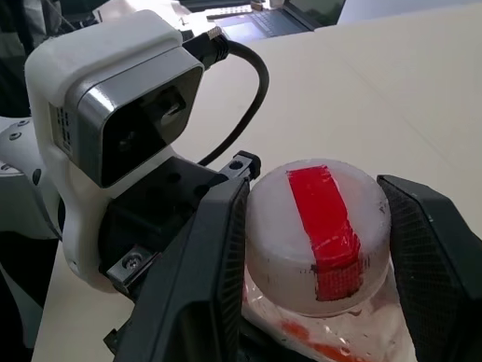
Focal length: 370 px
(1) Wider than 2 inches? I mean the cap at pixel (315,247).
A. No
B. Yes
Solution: A
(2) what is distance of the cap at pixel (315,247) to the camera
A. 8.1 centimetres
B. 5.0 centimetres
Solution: A
